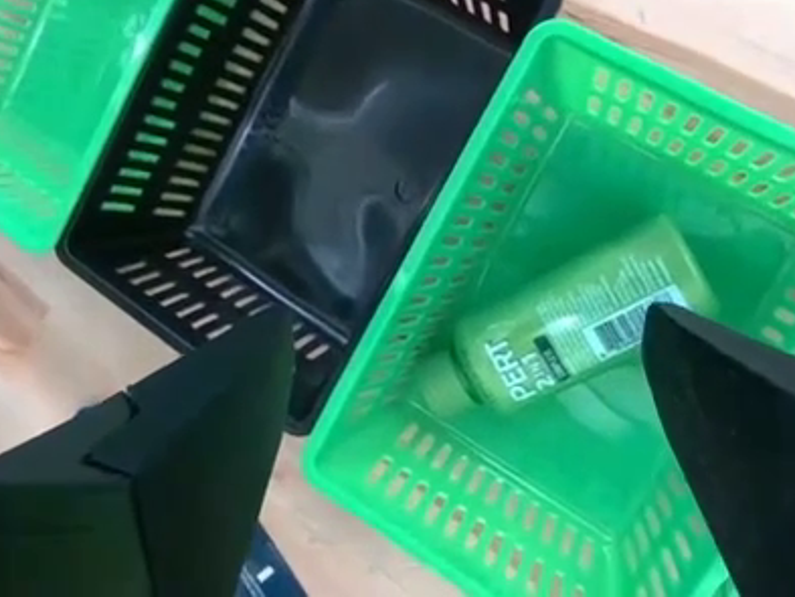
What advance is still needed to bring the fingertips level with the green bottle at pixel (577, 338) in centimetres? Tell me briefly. Approximately 8.3cm.
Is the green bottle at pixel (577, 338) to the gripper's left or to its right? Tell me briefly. Confirmed: right.
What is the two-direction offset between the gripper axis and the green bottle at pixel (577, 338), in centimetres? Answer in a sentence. Move the gripper 3.7cm right and 4.7cm down.
